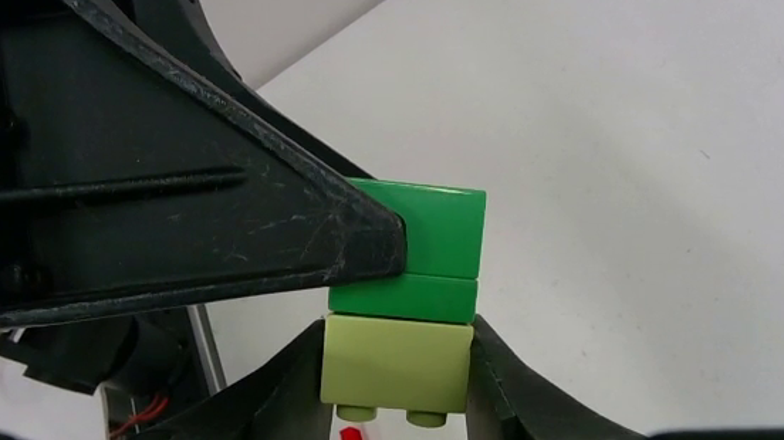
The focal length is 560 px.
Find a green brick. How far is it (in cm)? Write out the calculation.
Position in the image: (443, 217)
Opposite edges: (410, 273), (419, 185)
Span in pixels = √((419 − 410)² + (273 − 185)²) = 88 px
Physical span ≈ 1.9 cm
Distance from the camera = focal length × physical span ÷ span in pixels = 560 × 1.9 ÷ 88 = 12.1 cm
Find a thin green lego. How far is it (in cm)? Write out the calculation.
Position in the image: (381, 362)
Opposite edges: (392, 408), (399, 320)
Span in pixels = √((399 − 392)² + (408 − 320)²) = 88 px
Physical span ≈ 1.9 cm
Distance from the camera = focal length × physical span ÷ span in pixels = 560 × 1.9 ÷ 88 = 12.1 cm
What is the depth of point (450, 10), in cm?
59.5
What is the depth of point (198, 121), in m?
0.111
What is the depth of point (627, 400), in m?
0.360
